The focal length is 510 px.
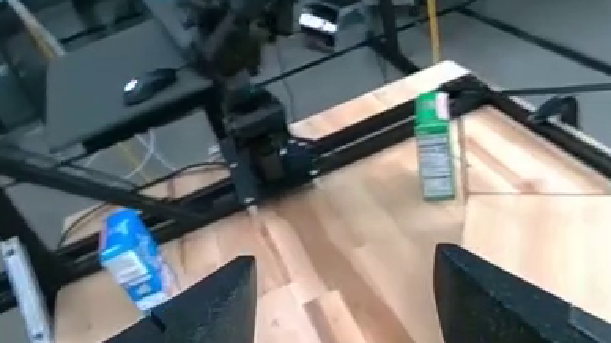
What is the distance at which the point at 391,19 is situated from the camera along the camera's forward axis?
119.03 inches

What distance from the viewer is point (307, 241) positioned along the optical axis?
0.69 meters

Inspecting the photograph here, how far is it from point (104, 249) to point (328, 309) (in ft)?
0.88

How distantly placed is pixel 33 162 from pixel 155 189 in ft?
0.82

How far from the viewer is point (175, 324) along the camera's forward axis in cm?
6.9

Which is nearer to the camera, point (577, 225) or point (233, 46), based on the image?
point (577, 225)

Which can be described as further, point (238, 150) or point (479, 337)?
point (238, 150)

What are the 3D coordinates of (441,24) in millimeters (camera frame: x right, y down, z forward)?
(894, -967, 3377)

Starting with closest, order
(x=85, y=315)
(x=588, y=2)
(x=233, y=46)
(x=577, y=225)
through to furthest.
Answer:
(x=577, y=225) → (x=233, y=46) → (x=85, y=315) → (x=588, y=2)

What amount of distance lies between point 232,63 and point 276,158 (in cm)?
18.3

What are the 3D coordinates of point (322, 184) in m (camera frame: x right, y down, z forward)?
(0.025, 0.021, 0.785)

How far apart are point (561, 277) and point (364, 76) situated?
261.8 centimetres

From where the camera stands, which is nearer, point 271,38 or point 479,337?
point 479,337

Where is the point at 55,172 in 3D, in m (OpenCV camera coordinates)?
(-0.333, 0.001, 0.674)

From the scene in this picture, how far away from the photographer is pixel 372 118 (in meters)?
0.87

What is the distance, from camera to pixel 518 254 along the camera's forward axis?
528 millimetres

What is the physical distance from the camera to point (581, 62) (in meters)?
2.57

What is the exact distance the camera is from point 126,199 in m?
0.73

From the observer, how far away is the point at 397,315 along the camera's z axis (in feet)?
1.83

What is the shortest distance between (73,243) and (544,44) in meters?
2.73

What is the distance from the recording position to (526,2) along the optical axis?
328.8 centimetres

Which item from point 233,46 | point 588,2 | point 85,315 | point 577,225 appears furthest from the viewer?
point 588,2

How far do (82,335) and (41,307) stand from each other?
74 millimetres
